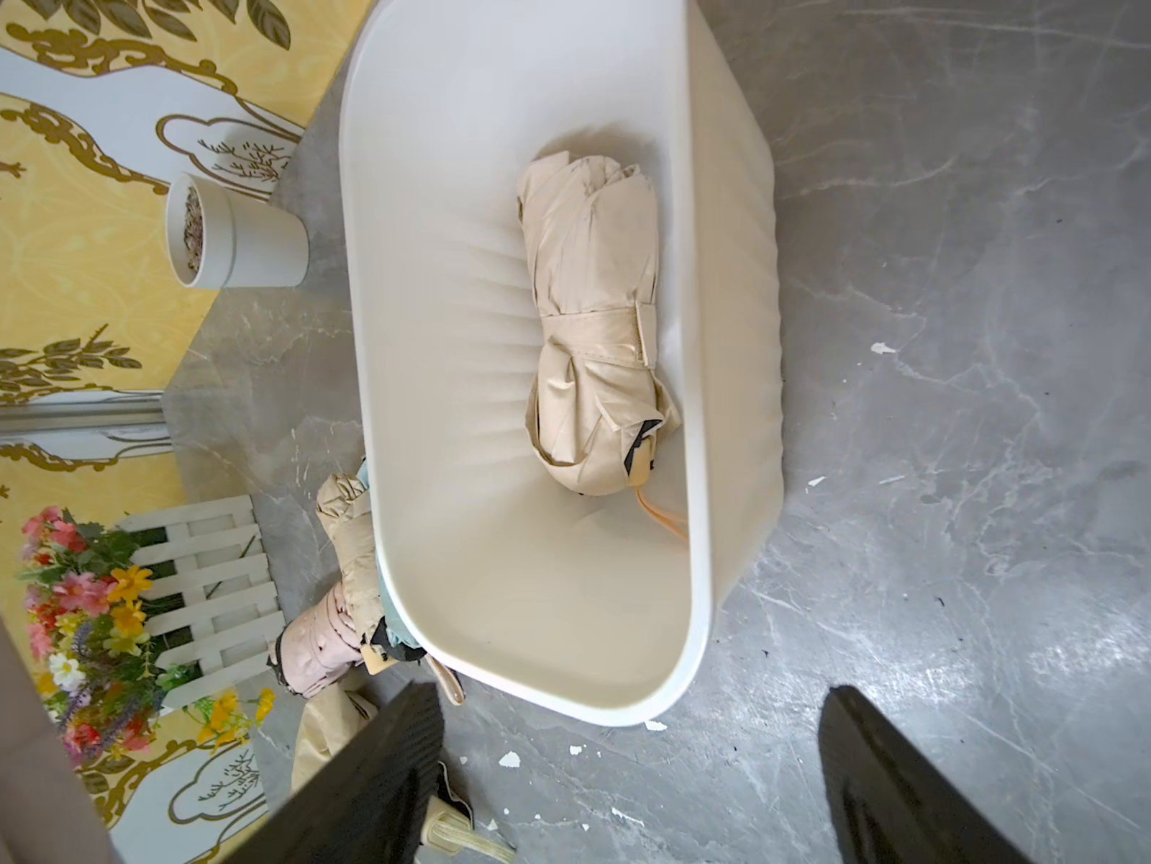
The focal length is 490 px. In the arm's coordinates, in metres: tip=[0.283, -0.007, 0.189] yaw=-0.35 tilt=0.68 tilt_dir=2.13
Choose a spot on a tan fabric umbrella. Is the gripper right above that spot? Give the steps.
Tan fabric umbrella: pixel (603, 412)
Where the gripper would land: (711, 619)
Error right in the picture ≈ -0.094 m
Error up in the picture ≈ 0.050 m
Picture right, in the arm's axes = (cos(yaw), sin(yaw)) = (cos(-0.35), sin(-0.35)) = (0.939, -0.343)
Picture up, in the arm's axes = (-sin(yaw), cos(yaw)) = (0.343, 0.939)
Move = error right × picture right + error up × picture up = -0.094 × (0.939, -0.343) + 0.050 × (0.343, 0.939) = (-0.071, 0.079) m
Goal = tip + move = (0.283, -0.007) + (-0.071, 0.079) = (0.212, 0.072) m
Length of the move = √((-0.071)² + 0.079²) = 0.106 m
Lined up (within 0.02 m)? 0.106 ≥ 0.02, so no
